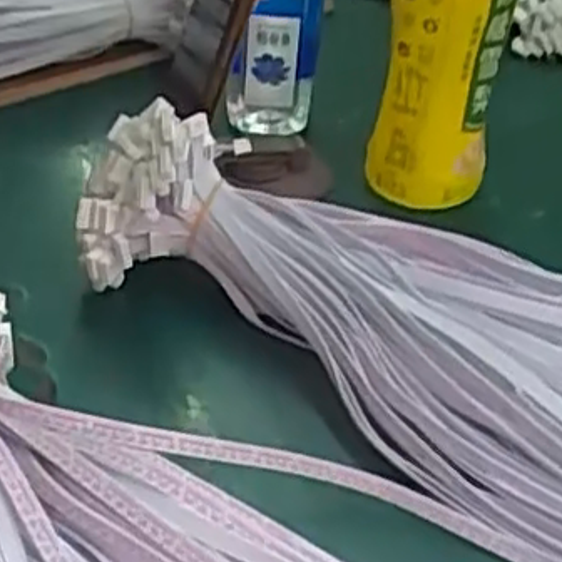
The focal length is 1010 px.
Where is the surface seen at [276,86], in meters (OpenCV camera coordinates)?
(-0.003, -0.117, 0.608)

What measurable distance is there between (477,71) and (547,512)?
0.24 metres

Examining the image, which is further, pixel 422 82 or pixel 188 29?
pixel 188 29

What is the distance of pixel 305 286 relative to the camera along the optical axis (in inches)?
17.64

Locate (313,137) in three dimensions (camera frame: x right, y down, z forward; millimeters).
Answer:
(20, -89, 632)

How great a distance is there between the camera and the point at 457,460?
384mm

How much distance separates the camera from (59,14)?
666 millimetres

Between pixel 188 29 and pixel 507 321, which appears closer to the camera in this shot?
pixel 507 321

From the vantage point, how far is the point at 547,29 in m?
0.71

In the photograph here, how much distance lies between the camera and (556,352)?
424 mm

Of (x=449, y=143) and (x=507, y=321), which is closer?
(x=507, y=321)

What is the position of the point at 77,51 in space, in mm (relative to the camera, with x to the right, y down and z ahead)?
(-140, -158, 687)

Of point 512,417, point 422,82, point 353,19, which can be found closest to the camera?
point 512,417

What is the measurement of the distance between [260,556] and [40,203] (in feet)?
1.34

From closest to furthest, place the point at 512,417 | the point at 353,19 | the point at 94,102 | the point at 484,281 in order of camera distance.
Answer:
1. the point at 512,417
2. the point at 484,281
3. the point at 94,102
4. the point at 353,19

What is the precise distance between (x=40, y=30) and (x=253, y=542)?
44.9 centimetres

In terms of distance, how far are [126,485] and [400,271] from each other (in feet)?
0.56

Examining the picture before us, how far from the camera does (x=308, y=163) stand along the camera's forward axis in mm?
573

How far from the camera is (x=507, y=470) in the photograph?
1.247ft

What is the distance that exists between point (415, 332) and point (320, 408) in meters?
0.07

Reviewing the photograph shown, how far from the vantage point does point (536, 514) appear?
370mm

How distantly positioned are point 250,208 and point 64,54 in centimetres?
28.0

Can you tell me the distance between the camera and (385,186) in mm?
557
